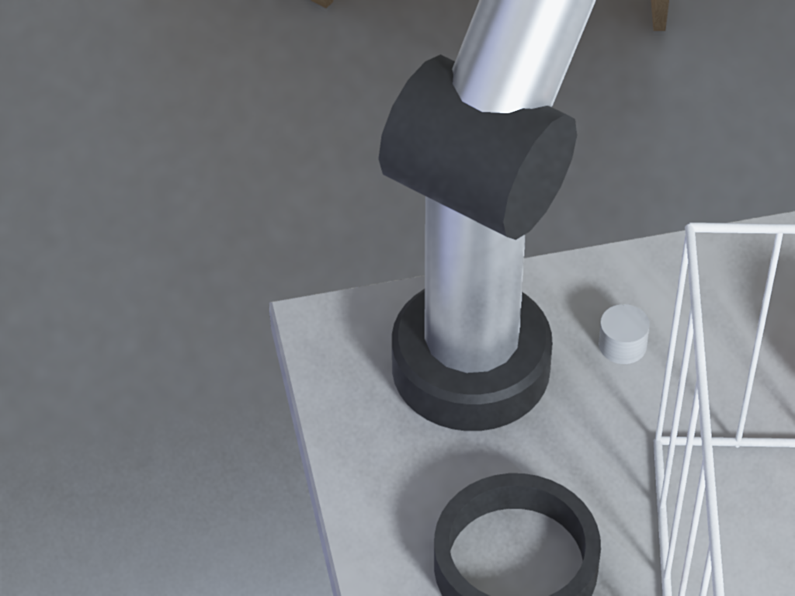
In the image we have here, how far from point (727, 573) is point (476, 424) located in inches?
6.69

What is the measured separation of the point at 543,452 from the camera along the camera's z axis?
1275mm

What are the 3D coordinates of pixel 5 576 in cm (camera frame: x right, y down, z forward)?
(-36.8, 26.2, 203.9)

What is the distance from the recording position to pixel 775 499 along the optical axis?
1253 mm

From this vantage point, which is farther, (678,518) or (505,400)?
(505,400)

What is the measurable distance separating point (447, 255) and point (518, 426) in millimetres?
144

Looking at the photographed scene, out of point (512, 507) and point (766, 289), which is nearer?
point (766, 289)

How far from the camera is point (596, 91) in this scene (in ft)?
7.98

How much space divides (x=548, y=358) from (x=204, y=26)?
1311mm

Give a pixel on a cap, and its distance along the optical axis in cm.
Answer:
(623, 334), 130.2 cm

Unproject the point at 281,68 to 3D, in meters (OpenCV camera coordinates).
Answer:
(-0.132, -0.260, 2.459)

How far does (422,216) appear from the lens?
2317 mm

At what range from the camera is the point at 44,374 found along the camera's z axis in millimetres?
2189

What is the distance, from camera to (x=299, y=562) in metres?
2.05

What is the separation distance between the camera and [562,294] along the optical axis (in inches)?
53.12

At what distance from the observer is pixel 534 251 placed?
2.29 metres

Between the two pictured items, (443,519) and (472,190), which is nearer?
(472,190)

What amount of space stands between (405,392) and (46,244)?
108.7cm
